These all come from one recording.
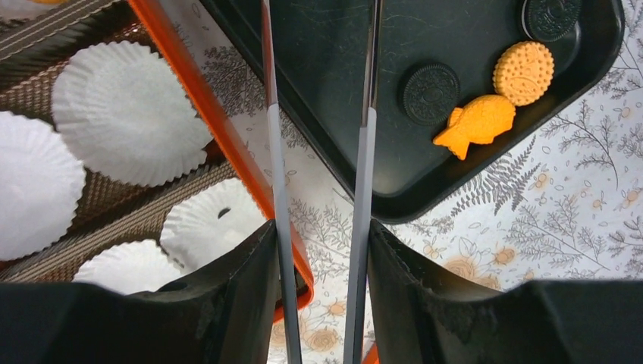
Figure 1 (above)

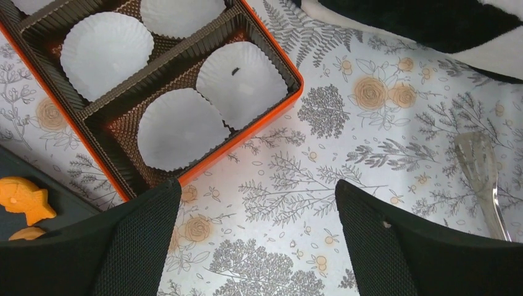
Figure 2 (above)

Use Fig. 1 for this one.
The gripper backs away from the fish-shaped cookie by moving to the left.
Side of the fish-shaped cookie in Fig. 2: left.
